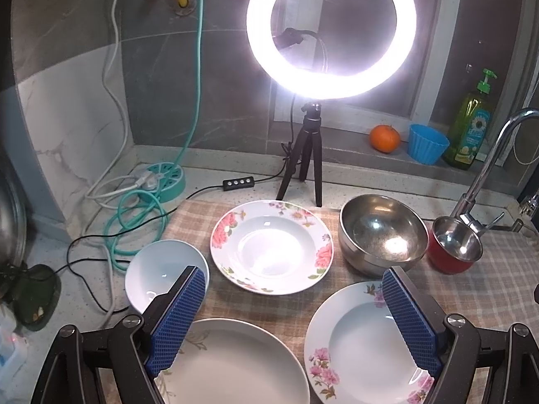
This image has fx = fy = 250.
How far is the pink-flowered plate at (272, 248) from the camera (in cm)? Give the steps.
True size ≈ 17.7 cm
Edge pixels: (210, 248), (333, 248)
Apparent size = 333 − 210 = 123 px
Distance = focal length × true size / apparent size = 250 × 17.7 / 123 = 36.0 cm
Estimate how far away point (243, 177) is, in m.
0.580
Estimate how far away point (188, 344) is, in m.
0.247
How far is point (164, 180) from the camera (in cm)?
49.1
